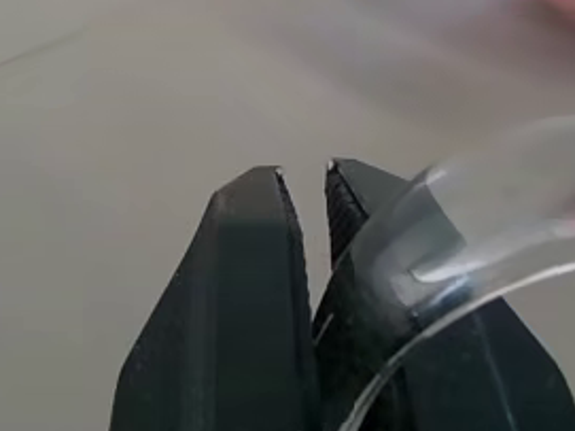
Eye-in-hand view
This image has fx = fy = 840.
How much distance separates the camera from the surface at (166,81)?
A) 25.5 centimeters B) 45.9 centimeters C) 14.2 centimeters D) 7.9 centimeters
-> A)
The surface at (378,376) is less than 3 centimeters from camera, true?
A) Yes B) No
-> B)
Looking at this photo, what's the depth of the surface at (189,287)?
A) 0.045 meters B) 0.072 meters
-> B)
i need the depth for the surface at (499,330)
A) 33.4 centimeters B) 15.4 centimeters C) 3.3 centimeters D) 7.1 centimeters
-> D)
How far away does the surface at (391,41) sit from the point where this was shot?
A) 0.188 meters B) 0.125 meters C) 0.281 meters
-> C)
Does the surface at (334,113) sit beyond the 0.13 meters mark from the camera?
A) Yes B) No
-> A)
